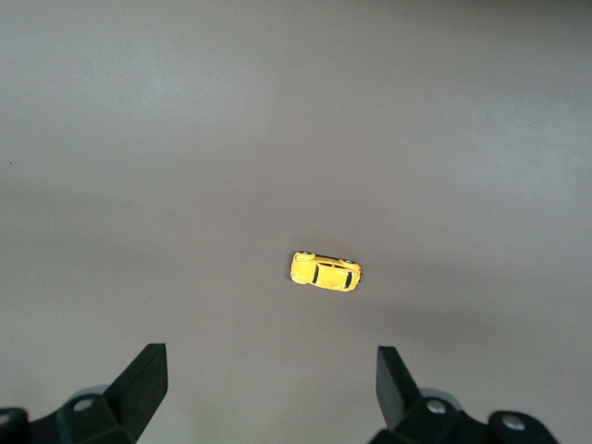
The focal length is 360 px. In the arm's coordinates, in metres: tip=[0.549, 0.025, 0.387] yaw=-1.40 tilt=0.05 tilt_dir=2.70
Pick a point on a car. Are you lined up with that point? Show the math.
Car: at (325, 271)
Spot straight below the gripper: (295, 222)
Error right in the picture ≈ 0.042 m
Error up in the picture ≈ -0.067 m
Picture right, in the arm's axes = (cos(yaw), sin(yaw)) = (cos(-1.40), sin(-1.40)) = (0.170, -0.985)
Picture up, in the arm's axes = (-sin(yaw), cos(yaw)) = (0.985, 0.170)
Move = error right × picture right + error up × picture up = 0.042 × (0.170, -0.985) + (-0.067) × (0.985, 0.170) = (-0.059, -0.053) m
New position = tip + move = (0.549, 0.025) + (-0.059, -0.053) = (0.490, -0.028) m
Length of the move = √((-0.059)² + (-0.053)²) = 0.079 m
Lined up (within 0.02 m)? 0.079 ≥ 0.02, so no
